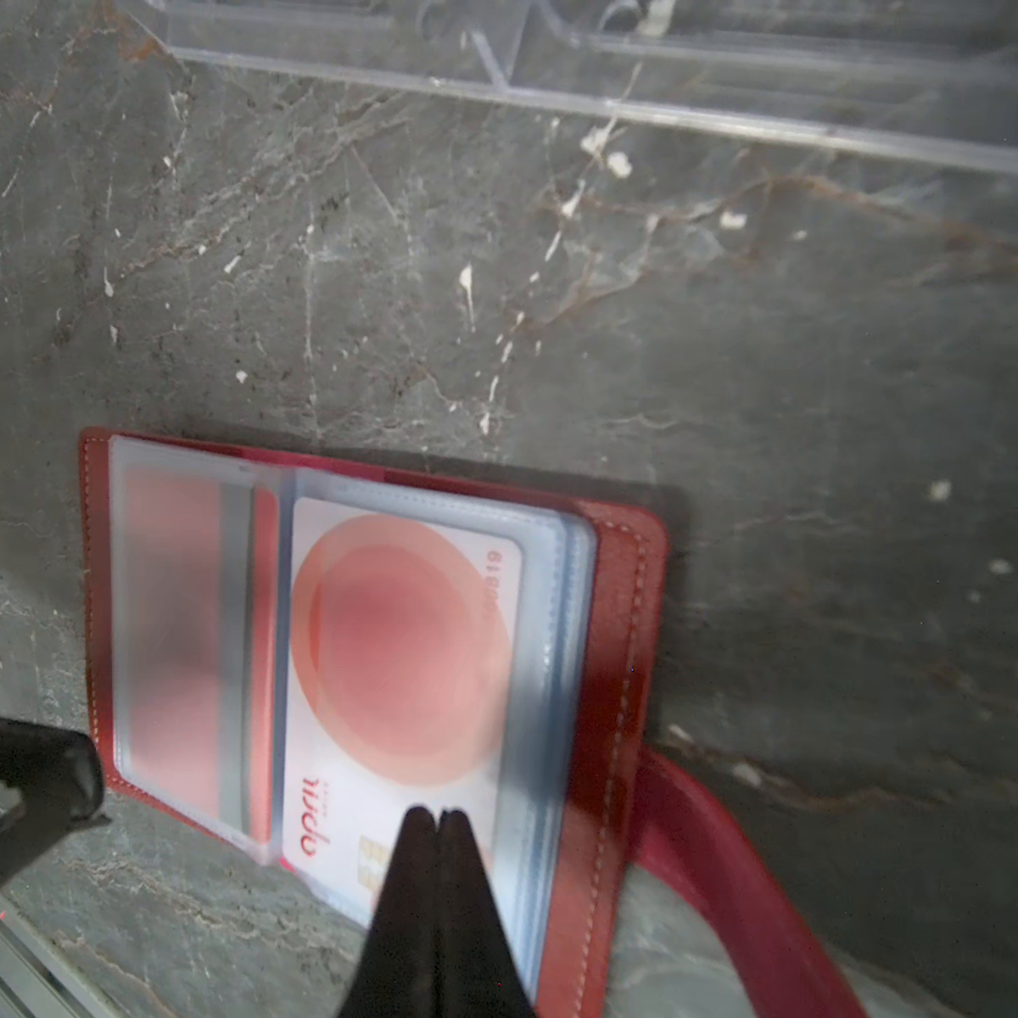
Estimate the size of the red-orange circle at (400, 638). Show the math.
True size ≈ 5.2 cm
Edges: (396, 780), (404, 519)
Size in the image = √((404 - 396)² + (780 - 519)²) = 261 px
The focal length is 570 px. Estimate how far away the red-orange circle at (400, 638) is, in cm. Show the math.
Depth = focal length × true size / size in the image = 570 × 5.2 / 261 = 11.4 cm
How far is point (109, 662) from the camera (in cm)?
16.7
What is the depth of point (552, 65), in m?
0.101
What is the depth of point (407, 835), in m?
0.085
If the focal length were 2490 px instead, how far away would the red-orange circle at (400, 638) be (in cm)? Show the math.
Depth = focal length × true size / size in the image = 2490 × 5.2 / 261 = 49.6 cm
